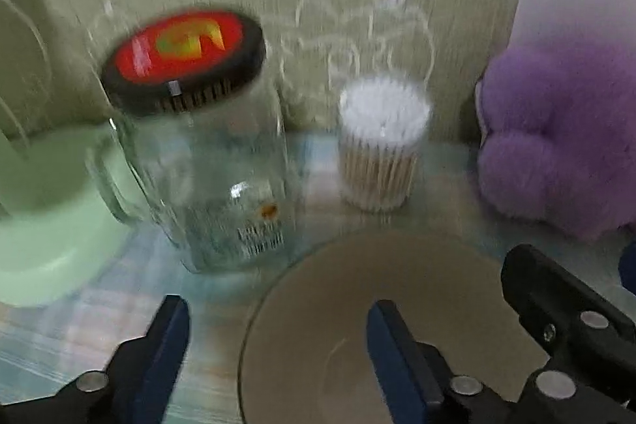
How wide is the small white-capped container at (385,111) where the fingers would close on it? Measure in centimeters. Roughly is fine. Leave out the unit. 5
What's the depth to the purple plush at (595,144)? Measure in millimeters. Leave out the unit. 186
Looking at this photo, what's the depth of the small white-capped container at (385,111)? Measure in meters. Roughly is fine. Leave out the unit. 0.21
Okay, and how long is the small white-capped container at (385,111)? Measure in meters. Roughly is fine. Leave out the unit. 0.09
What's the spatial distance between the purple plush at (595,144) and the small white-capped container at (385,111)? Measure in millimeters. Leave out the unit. 138
